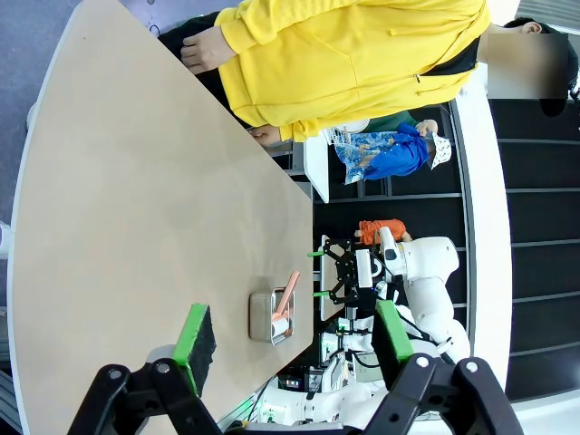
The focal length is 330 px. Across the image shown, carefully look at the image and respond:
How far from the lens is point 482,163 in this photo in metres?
3.110

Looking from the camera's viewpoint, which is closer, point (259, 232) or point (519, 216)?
point (259, 232)

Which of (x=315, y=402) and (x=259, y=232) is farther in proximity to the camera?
(x=315, y=402)

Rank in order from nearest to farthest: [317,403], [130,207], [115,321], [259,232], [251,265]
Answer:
[115,321]
[130,207]
[251,265]
[259,232]
[317,403]

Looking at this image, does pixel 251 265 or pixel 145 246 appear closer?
pixel 145 246

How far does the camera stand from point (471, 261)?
10.143 feet

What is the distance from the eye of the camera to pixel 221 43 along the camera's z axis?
58.2cm

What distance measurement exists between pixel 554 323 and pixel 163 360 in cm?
399.7

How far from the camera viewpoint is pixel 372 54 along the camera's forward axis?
615mm

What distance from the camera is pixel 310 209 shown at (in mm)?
1341

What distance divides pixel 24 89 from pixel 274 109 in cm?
97.0

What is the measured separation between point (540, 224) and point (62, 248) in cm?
390.5

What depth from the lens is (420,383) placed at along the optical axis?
97 mm

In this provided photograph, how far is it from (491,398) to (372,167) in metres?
1.932

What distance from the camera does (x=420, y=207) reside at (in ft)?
11.408

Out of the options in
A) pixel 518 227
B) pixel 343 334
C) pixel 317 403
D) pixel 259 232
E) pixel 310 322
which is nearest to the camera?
pixel 259 232

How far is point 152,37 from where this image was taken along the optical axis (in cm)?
38.6

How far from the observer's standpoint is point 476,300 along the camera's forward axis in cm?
293.2

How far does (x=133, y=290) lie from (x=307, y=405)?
91.8 centimetres

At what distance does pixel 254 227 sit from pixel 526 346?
11.539 ft

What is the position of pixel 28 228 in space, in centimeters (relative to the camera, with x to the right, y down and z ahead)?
(-22.6, 0.6, 22.2)

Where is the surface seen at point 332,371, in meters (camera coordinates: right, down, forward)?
(0.318, 1.095, 2.250)

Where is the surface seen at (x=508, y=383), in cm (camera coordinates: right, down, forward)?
(236.3, 173.5, 267.8)
